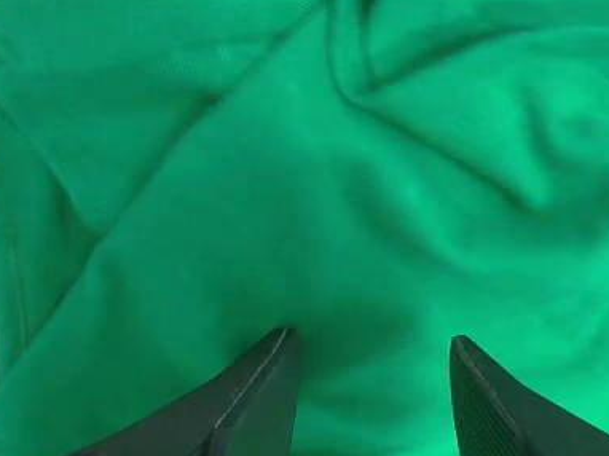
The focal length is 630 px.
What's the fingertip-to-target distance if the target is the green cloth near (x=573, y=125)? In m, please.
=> Approximately 0.073 m.
